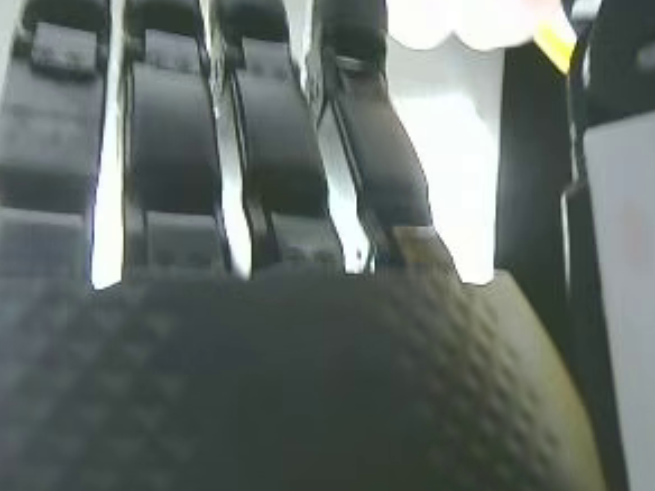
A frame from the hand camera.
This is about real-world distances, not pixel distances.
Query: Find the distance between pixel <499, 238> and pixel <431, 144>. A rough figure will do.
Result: roughly 10 centimeters
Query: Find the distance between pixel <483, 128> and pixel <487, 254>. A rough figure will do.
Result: roughly 9 centimeters
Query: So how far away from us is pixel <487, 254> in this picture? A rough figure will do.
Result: roughly 53 centimeters
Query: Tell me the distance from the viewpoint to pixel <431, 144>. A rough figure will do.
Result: roughly 50 centimeters
